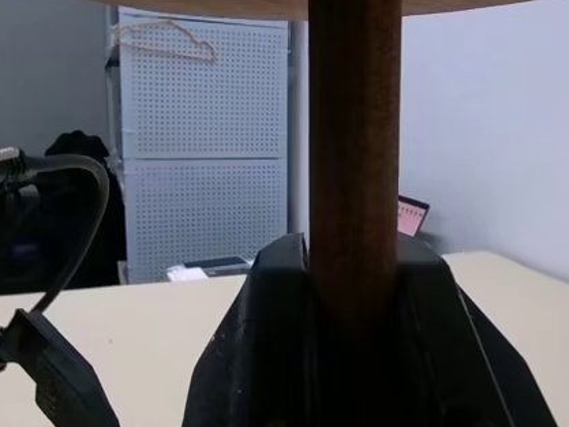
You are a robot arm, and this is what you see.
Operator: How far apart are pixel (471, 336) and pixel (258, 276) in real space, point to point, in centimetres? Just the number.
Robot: 3
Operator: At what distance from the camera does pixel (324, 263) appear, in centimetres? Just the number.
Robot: 7
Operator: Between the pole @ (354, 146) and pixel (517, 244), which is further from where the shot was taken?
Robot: pixel (517, 244)
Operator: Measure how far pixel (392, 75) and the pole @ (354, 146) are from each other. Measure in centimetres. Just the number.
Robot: 1
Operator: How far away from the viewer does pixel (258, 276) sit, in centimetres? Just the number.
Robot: 7
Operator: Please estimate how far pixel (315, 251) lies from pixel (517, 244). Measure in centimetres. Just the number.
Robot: 78
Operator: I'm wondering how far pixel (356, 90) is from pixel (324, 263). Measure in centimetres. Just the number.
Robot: 2
